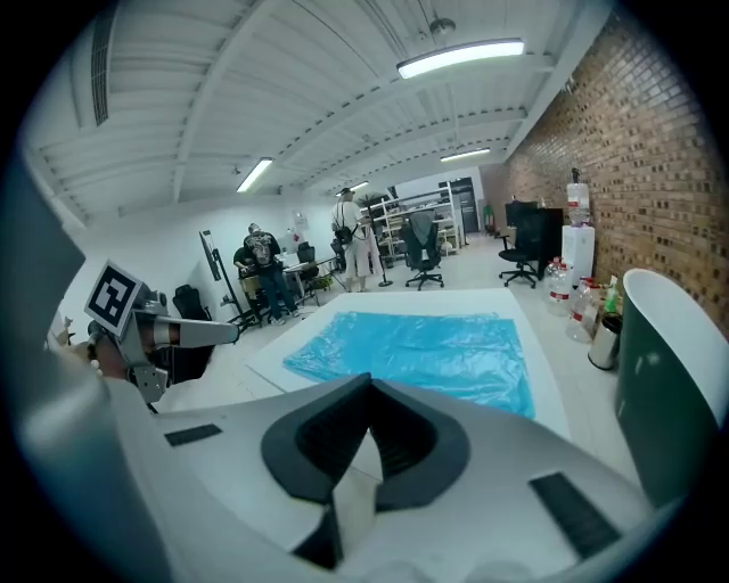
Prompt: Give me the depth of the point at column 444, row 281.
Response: around 2.7 meters

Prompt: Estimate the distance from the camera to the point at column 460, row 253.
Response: around 4.2 meters

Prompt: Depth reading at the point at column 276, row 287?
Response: around 2.6 meters

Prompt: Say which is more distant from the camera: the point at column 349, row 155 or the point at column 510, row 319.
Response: the point at column 349, row 155

